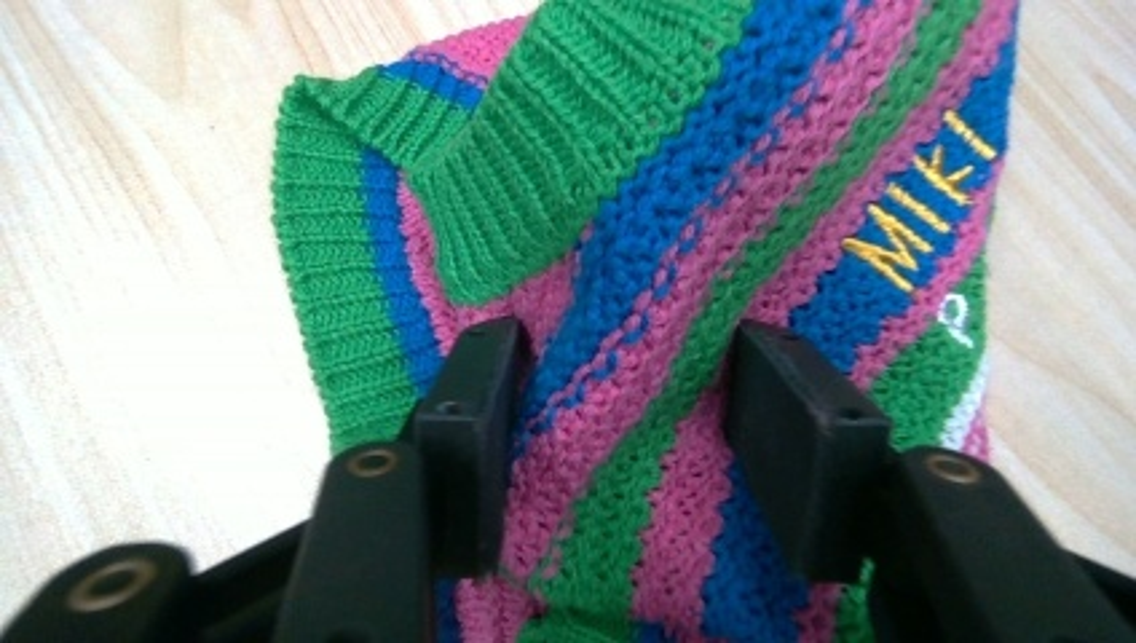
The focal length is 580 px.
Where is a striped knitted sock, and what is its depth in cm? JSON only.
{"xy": [633, 172], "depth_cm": 7.4}
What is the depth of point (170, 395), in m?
0.111
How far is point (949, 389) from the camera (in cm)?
9.5
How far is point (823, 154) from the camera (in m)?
0.073
